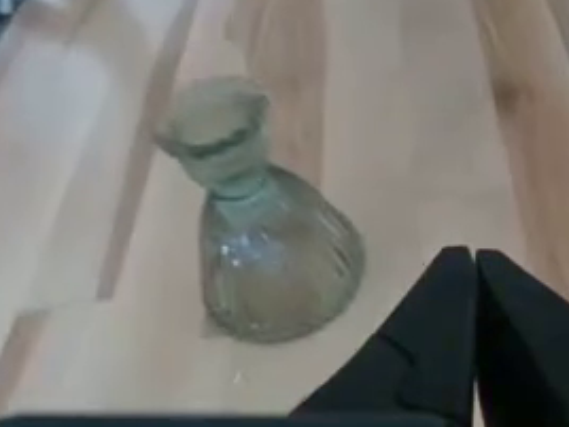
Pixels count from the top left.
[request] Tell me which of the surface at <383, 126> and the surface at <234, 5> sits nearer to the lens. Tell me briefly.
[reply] the surface at <383, 126>
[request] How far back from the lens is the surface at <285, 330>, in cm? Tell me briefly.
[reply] Around 27.9 cm.
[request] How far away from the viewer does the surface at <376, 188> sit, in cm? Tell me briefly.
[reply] Roughly 31.5 cm from the viewpoint.
